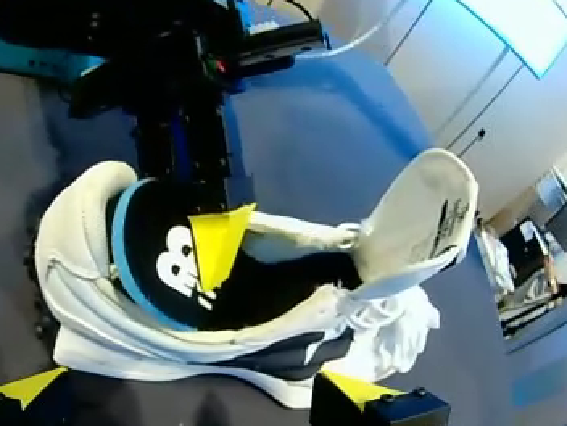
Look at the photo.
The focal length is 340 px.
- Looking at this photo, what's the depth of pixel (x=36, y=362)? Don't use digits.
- fourteen centimetres
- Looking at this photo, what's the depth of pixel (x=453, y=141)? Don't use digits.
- two hundred twenty-nine centimetres
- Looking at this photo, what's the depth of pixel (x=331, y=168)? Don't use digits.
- forty-one centimetres
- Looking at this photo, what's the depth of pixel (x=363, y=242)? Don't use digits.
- eighteen centimetres
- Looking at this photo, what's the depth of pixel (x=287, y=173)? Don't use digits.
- thirty-six centimetres
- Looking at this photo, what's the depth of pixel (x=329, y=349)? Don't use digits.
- eighteen centimetres
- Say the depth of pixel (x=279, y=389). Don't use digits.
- nineteen centimetres
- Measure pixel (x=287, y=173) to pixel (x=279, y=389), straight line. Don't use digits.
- twenty-two centimetres
